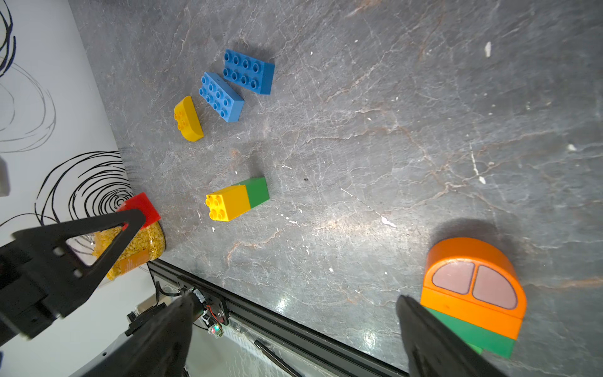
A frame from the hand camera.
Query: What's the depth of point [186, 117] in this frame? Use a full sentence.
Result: Point [186, 117] lies at roughly 34.0 cm from the camera.
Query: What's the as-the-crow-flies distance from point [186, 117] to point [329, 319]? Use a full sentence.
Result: The distance separating point [186, 117] and point [329, 319] is roughly 36.4 cm.
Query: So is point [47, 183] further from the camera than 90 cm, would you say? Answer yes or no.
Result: no
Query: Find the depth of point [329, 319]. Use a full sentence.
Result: Point [329, 319] is at a depth of 31.0 cm.
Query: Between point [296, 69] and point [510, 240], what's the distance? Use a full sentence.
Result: The segment joining point [296, 69] and point [510, 240] has a length of 24.6 cm.
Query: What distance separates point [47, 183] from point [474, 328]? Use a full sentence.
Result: The vector from point [47, 183] to point [474, 328] has a length of 86.2 cm.
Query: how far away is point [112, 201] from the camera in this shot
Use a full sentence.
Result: Point [112, 201] lies at roughly 62.4 cm from the camera.
